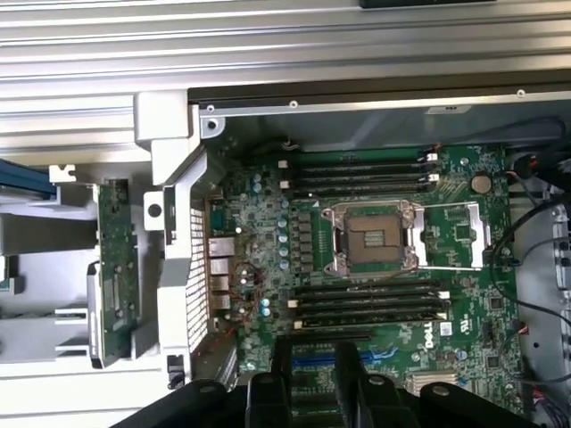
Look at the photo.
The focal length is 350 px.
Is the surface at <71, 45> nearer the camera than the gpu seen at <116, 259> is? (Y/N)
N
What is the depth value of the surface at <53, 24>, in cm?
Around 38.7 cm
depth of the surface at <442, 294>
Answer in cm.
Around 33.5 cm
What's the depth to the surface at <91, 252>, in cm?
Around 37.0 cm
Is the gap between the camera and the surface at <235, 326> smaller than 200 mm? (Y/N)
N
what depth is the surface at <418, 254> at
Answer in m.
Around 0.345 m
